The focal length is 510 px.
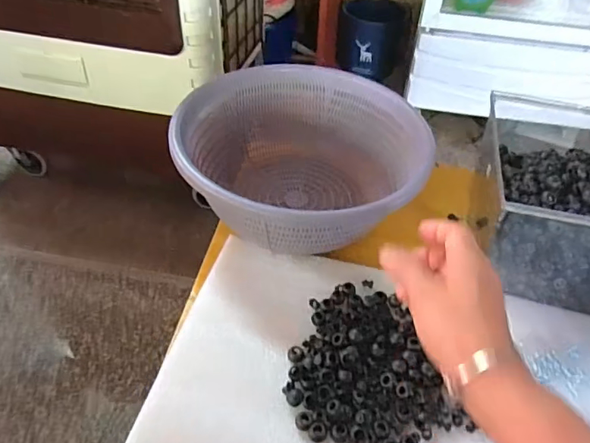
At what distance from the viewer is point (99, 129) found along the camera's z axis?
1353 mm

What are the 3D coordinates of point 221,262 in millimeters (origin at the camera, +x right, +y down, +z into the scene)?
(-78, 43, 543)

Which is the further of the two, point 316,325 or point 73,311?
point 73,311

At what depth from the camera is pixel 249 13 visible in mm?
1128

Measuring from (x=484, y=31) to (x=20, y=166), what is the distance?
1354mm

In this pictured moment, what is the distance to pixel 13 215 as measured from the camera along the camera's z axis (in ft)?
4.233

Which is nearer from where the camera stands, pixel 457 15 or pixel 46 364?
pixel 46 364

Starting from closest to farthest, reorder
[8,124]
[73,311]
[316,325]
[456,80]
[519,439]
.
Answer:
[519,439] → [316,325] → [73,311] → [8,124] → [456,80]

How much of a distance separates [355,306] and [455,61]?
1.204 meters

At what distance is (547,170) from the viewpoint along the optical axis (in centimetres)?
53.7

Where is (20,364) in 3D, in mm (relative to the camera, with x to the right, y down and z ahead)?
(-545, 284, 1006)

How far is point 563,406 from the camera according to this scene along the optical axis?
0.279m

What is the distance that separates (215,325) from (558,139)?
1.581 m

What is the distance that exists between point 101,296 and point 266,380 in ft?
2.622

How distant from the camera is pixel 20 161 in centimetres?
136.2

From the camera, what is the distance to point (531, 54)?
4.843 ft

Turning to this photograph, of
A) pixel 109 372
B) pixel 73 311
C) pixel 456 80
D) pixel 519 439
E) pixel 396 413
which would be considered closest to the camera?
pixel 519 439

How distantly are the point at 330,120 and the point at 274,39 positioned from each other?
87.2cm

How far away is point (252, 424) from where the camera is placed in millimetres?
429

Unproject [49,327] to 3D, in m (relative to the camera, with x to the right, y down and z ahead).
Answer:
(-0.521, 0.225, 1.077)

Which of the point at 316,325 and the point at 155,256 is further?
the point at 155,256

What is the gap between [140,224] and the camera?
1278mm

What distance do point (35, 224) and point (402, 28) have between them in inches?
50.26
